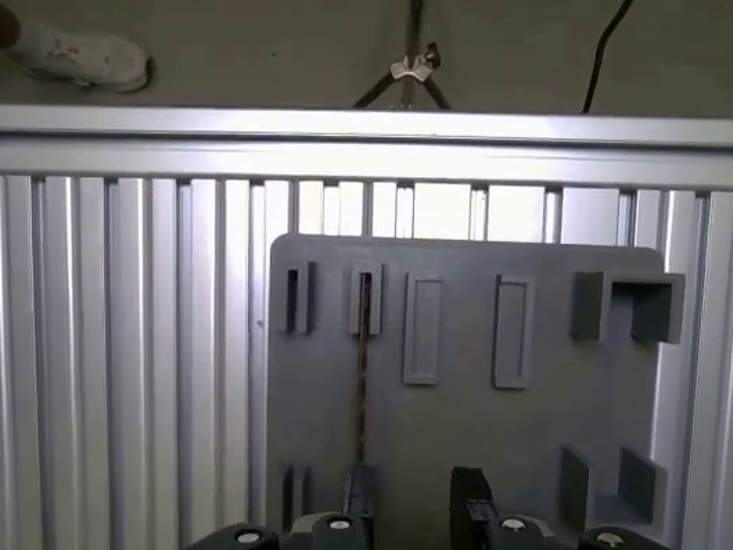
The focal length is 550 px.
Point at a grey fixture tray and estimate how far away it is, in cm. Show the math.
Pixel: (513, 352)
Endpoints: (268, 426), (648, 439)
Apparent size = √((648 − 268)² + (439 − 426)²) = 380 px
Real size ≈ 20.6 cm
Depth = focal length × real size / apparent size = 550 × 20.6 / 380 = 29.8 cm
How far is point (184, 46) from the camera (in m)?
1.03
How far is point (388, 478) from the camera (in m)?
0.30
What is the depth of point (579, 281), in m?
0.28
